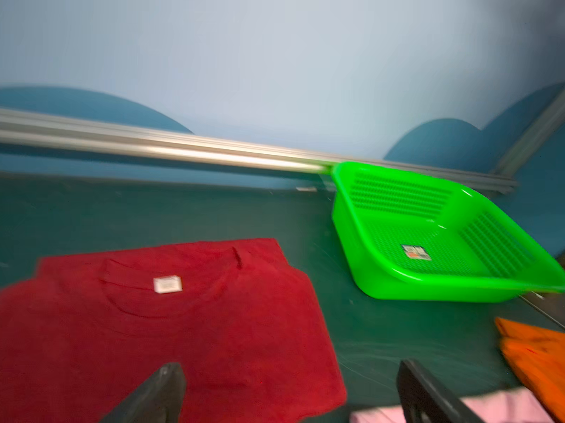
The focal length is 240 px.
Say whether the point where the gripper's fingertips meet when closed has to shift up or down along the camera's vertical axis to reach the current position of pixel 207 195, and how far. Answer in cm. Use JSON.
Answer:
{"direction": "up", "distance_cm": 7.7}

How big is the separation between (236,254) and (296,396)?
17.1cm

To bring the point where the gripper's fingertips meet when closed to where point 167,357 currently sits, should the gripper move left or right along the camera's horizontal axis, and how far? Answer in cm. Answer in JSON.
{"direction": "left", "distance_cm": 11.6}

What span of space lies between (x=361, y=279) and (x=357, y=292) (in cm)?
2.3

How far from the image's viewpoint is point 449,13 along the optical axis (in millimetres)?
394

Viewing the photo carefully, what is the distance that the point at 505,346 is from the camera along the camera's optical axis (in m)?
0.324

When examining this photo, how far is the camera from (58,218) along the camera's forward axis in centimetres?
31.9

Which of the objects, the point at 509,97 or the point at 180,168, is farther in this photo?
the point at 509,97

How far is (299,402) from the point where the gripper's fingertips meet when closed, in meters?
0.175

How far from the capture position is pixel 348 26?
0.379 metres

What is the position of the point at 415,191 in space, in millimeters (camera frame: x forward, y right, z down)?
(469, 272, -37)

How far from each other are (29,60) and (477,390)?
0.683 metres

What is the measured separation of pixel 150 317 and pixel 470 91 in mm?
695

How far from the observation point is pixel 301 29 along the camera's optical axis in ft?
1.200

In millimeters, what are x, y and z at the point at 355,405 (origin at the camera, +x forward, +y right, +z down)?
(239, 77, 190)

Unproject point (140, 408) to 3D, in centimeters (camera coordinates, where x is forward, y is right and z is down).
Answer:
(6.8, -4.0, 5.3)

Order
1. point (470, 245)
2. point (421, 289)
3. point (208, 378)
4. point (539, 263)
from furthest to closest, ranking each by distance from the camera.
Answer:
1. point (470, 245)
2. point (539, 263)
3. point (421, 289)
4. point (208, 378)

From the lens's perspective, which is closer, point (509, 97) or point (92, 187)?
point (92, 187)

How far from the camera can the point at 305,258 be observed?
1.177ft

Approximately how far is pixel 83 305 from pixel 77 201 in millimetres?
159

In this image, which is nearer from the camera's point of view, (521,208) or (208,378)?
(208,378)

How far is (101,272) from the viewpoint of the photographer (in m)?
0.278

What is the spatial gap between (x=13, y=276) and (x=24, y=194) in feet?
0.411

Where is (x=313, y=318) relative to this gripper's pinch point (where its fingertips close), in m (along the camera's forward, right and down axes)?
(0.187, 0.033, 0.068)

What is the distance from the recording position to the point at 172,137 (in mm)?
387

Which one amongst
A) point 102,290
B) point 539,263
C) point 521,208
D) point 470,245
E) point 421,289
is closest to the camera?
point 102,290

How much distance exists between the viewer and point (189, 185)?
413 millimetres
